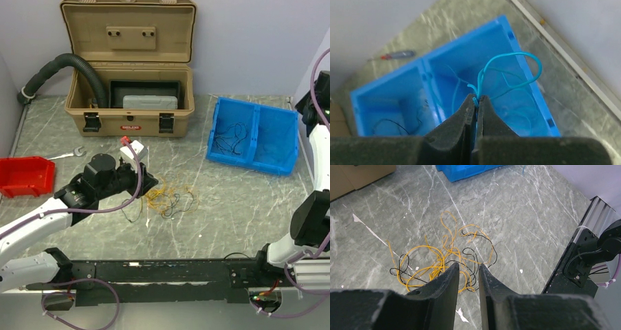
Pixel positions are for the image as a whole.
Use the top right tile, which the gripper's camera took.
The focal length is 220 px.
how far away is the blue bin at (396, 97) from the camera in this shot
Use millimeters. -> Estimated at 462 mm.
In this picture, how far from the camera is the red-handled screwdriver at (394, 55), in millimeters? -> I'd say 510 mm.
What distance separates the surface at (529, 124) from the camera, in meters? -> The camera is 0.394 m from the surface at (529, 124).
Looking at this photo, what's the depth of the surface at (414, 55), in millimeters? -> I'd say 498 mm.
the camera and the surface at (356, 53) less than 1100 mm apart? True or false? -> true
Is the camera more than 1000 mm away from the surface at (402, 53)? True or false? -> false
